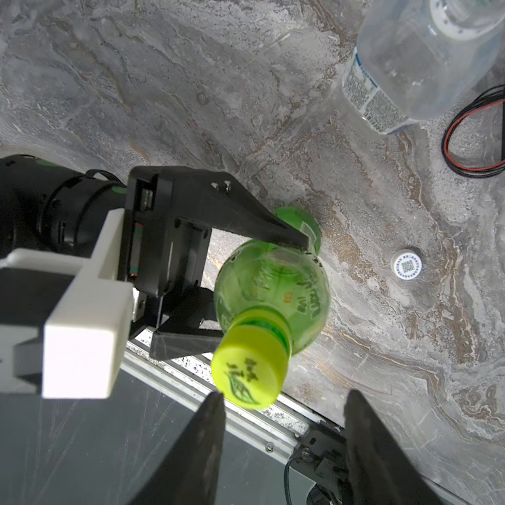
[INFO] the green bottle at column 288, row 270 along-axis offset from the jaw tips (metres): 0.067
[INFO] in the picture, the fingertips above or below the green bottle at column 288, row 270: below
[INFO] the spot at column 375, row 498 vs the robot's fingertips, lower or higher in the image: lower
